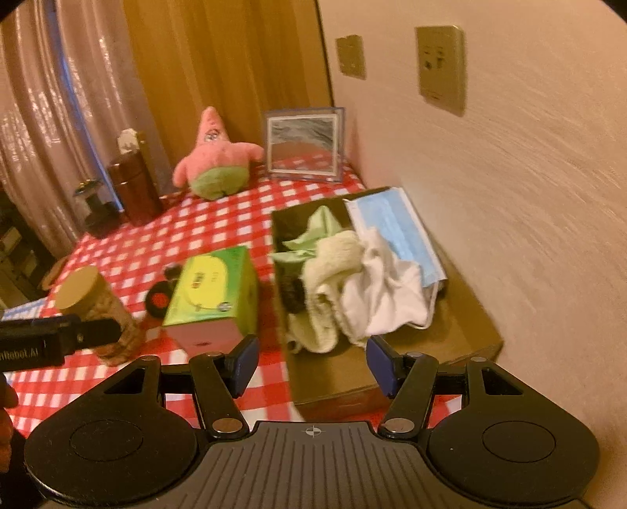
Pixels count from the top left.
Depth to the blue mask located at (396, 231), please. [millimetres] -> Approximately 393 mm.
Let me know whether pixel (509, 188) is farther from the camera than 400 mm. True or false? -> False.
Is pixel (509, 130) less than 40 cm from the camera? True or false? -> True.
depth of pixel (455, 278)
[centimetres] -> Approximately 32.2 cm.
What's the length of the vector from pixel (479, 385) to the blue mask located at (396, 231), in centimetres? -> Approximately 34.3 cm.
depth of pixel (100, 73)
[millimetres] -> Approximately 1019 mm.
